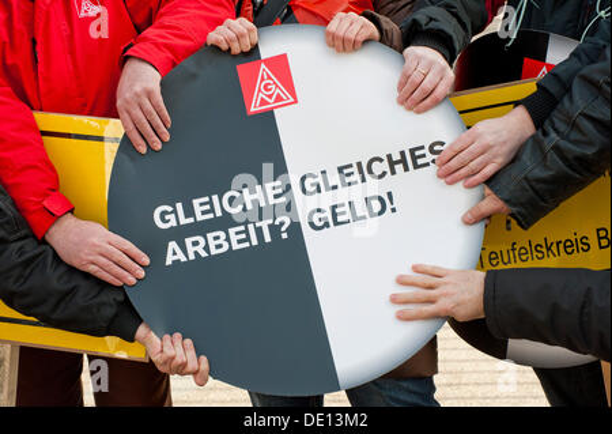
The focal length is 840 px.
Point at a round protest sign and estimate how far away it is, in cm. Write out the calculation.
Position in the image: (291, 211)
Edges: (283, 393), (299, 26)
Apparent size = √((299 - 283)² + (393 - 26)²) = 367 px
True size ≈ 69.0 cm
Distance = focal length × true size / apparent size = 840 × 69.0 / 367 = 157.9 cm
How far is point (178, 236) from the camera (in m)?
1.587
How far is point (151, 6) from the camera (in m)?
1.706
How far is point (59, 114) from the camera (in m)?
1.655
